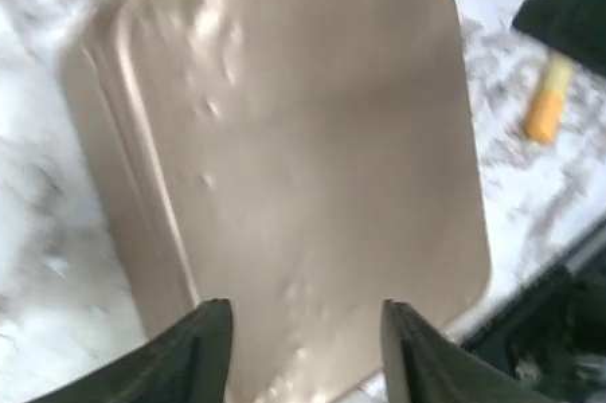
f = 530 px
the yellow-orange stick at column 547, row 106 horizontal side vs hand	Right
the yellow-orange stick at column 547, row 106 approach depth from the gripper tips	273mm
